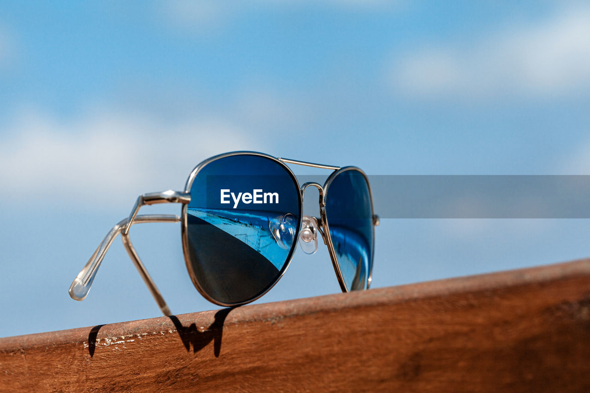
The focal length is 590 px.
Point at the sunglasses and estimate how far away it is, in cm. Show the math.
Pixel: (253, 227)
Edge pixels: (95, 250), (376, 215)
Apparent size = sqrt((376 - 95)**2 + (250 - 215)**2) = 283 px
Physical size ~ 10.6 cm
Depth = focal length * physical size / apparent size = 590 * 10.6 / 283 = 22.1 cm
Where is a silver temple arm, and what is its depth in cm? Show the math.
Pixel: (124, 229)
Edge pixels: (80, 300), (176, 191)
Apparent size = sqrt((176 - 80)**2 + (300 - 191)**2) = 145 px
Physical size ~ 5.0 cm
Depth = focal length * physical size / apparent size = 590 * 5.0 / 145 = 20.3 cm
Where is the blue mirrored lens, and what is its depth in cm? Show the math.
Pixel: (241, 225)
Edge pixels: (228, 303), (254, 155)
Apparent size = sqrt((254 - 228)**2 + (303 - 155)**2) = 150 px
Physical size ~ 5.5 cm
Depth = focal length * physical size / apparent size = 590 * 5.5 / 150 = 21.6 cm
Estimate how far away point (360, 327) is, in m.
0.143
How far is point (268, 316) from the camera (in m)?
0.155
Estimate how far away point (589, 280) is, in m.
0.125
